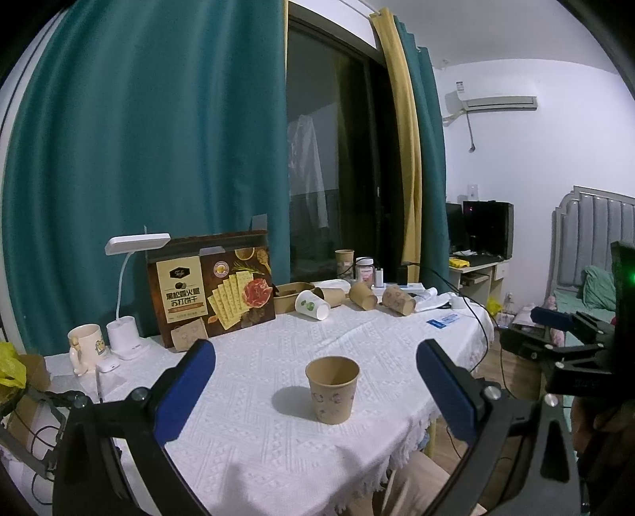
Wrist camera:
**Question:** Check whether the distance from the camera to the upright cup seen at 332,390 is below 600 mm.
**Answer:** Yes.

